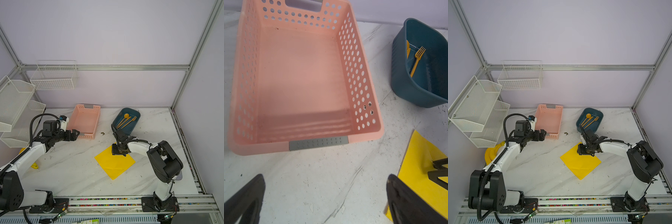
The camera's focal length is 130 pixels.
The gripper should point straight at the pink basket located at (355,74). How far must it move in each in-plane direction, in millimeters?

63 mm to the right, then 32 mm up.

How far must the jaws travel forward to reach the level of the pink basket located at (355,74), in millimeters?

~210 mm.

